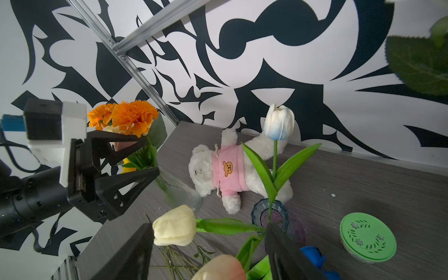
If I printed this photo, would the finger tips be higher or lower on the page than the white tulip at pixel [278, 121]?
Lower
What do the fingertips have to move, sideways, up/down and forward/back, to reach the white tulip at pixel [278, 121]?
Right by 79mm, up by 20mm, forward by 127mm
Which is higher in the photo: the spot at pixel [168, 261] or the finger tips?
The finger tips
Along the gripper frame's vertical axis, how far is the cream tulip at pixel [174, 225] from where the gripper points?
Down by 48mm
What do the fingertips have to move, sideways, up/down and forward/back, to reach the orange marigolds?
Left by 144mm, up by 3mm, forward by 186mm
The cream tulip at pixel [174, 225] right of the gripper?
No
